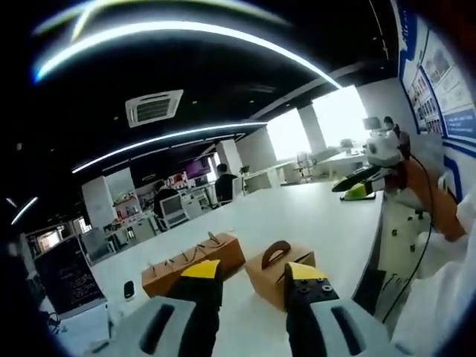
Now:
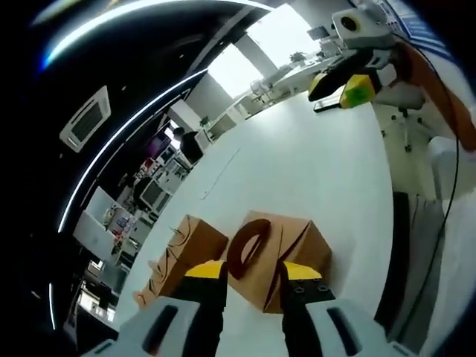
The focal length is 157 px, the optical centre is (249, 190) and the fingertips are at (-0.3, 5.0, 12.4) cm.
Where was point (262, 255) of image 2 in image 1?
[281, 262]
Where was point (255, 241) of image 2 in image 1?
[279, 253]
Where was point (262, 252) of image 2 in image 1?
[281, 260]
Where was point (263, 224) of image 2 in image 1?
[286, 246]
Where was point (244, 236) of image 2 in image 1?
[273, 248]
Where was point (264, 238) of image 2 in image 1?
[284, 254]
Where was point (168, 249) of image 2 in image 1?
[197, 247]
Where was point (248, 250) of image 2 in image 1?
[273, 256]
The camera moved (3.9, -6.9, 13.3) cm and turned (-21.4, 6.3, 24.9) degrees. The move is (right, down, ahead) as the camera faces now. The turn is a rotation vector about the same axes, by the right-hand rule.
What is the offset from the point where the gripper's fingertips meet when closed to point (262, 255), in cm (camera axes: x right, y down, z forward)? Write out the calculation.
Match in image 1: (281, 262)
Lens distortion: small
With the camera's turn undone = (281, 262) rotated by (21.4, -6.3, -24.9) degrees = (275, 185)
Disparity in y = 185 − 255 = -70 px
Pixels from centre = 185 − 190 = -5 px
Depth = (focal length × move down − pixels from centre × move ahead) ÷ disparity = (157 × (-6.9) − (-5) × 13.3) ÷ (-70) = (-1083.3 − (-66.5)) ÷ (-70) = -1016.8 ÷ (-70) = 14.5 cm
Right of the camera ≈ 1.3 cm
Down from the camera ≈ 6.3 cm
Offset = (right, down, depth) − fingertips = (1.3, 6.3, 14.5) − (-0.3, 5.0, 12.4) = (1.6, 1.3, 2.1) cm
Between the fingers? no
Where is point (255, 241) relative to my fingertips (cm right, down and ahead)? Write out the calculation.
Match in image 1: (279, 253)
Lens distortion: small
With the camera's turn undone = (279, 253) rotated by (21.4, -6.3, -24.9) degrees = (270, 179)
Disparity in y = 179 − 241 = -62 px
Pixels from centre = 179 − 190 = -11 px
Depth = (focal length × move down − pixels from centre × move ahead) ÷ disparity = (157 × (-6.9) − (-11) × 13.3) ÷ (-62) = (-1083.3 − (-146.3)) ÷ (-62) = -937 ÷ (-62) = 15.1 cm
Right of the camera = (x − centre x) × depth ÷ focal length = (255 − 249) × 15.1 ÷ 157 = 0.6 cm
Down from the camera = (y − centre y) × depth ÷ focal length = (241 − 190) × 15.1 ÷ 157 = 4.9 cm
Offset = (right, down, depth) − fingertips = (0.6, 4.9, 15.1) − (-0.3, 5.0, 12.4) = (0.9, -0.1, 2.7) cm
Between the fingers? no
